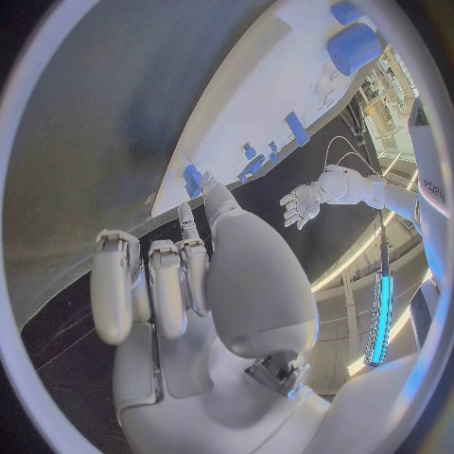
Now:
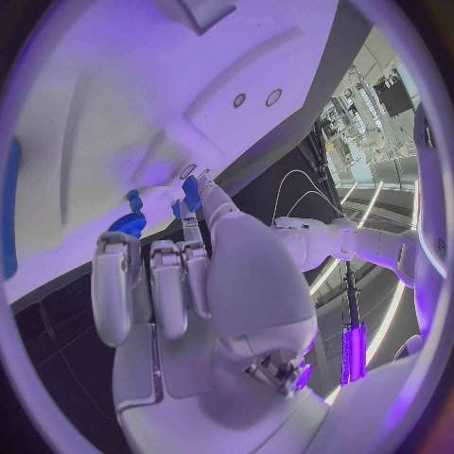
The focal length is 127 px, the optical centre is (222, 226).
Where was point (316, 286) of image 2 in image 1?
[354, 256]
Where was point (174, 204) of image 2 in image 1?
[272, 153]
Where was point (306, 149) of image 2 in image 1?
[347, 116]
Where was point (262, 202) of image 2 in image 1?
[311, 162]
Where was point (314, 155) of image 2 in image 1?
[354, 121]
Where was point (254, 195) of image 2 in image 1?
[304, 155]
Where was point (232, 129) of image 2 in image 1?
[312, 116]
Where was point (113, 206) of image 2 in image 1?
[263, 146]
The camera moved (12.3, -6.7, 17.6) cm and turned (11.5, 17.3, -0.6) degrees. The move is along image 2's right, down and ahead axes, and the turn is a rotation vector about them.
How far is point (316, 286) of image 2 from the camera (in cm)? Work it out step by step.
In image 1: (354, 256)
Lens distortion: too large to triangulate
Estimated depth ≈ 185.8 cm
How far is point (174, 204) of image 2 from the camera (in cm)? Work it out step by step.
In image 1: (272, 153)
Lens distortion: too large to triangulate
Estimated depth ≈ 21.8 cm
